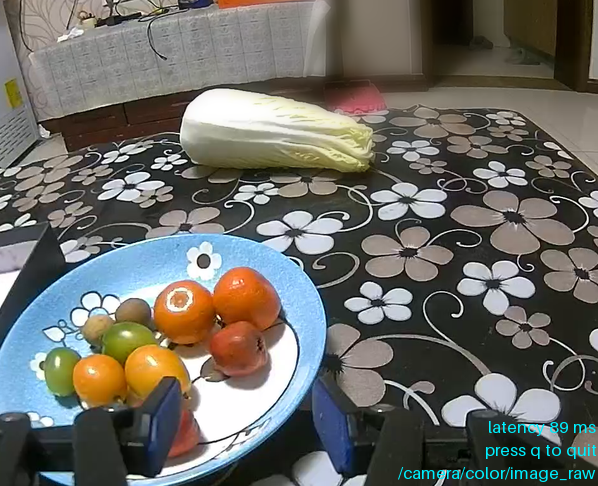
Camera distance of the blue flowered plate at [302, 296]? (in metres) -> Depth: 0.284 m.
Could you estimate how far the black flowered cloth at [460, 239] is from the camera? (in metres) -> About 0.373 m from the camera.
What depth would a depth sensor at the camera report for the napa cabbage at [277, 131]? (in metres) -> The napa cabbage at [277, 131] sits about 0.465 m away.
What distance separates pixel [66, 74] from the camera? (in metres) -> Somewhere near 1.709 m.
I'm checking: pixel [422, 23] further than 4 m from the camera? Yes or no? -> no
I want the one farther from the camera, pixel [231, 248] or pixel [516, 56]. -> Pixel [516, 56], by depth.
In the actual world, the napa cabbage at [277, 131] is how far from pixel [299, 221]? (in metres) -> About 0.108 m apart.
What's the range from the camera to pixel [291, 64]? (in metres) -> Depth: 1.763 m.
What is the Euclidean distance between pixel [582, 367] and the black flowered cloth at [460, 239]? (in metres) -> Best guess: 0.153 m.
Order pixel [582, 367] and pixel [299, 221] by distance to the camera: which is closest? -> Pixel [582, 367] sits closer.
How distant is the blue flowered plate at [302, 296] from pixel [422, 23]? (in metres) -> Around 2.151 m.
